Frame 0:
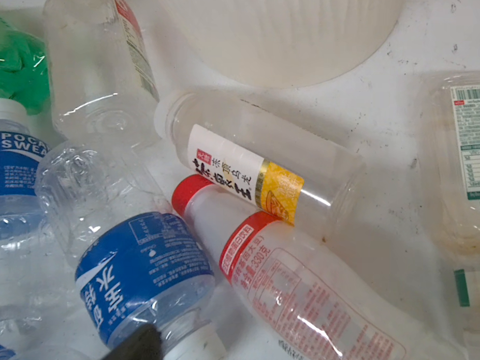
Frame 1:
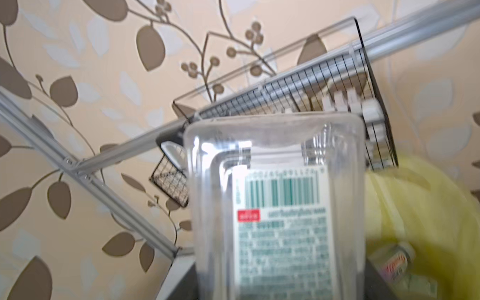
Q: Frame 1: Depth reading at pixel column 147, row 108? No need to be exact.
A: Approx. 577 millimeters.
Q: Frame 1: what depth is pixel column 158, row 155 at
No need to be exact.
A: Approx. 671 millimeters.
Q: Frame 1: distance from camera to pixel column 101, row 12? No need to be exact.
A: Approx. 466 millimeters.
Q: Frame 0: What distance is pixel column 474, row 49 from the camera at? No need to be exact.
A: Approx. 253 millimeters.
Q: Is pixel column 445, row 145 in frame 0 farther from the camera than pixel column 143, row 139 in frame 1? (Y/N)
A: N.
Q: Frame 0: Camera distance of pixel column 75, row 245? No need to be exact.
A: Approx. 237 millimeters.
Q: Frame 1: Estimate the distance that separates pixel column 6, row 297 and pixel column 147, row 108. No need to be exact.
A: Approx. 507 millimeters.
